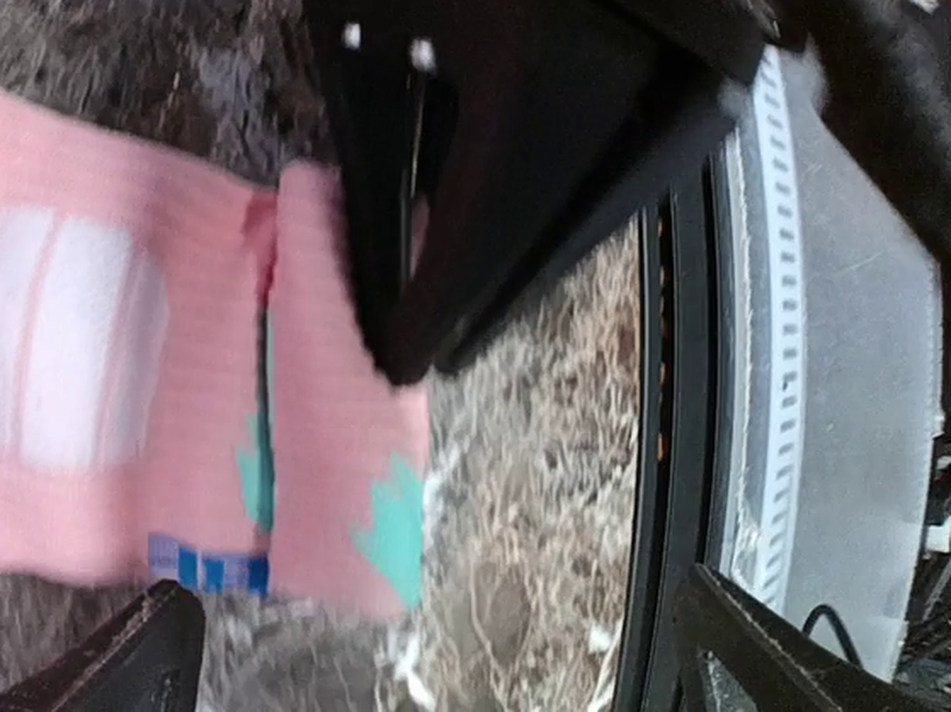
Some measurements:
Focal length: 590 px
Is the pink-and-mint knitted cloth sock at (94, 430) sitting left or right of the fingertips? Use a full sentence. The side of the gripper that the pink-and-mint knitted cloth sock at (94, 430) is on is the left.
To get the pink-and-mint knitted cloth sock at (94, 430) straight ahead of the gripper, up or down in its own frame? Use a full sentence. In the tool frame, the vertical direction toward the pink-and-mint knitted cloth sock at (94, 430) is up.
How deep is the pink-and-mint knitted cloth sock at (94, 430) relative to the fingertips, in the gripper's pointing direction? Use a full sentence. The fingertips would draw even with the pink-and-mint knitted cloth sock at (94, 430) after a forward move of 1.5 cm.
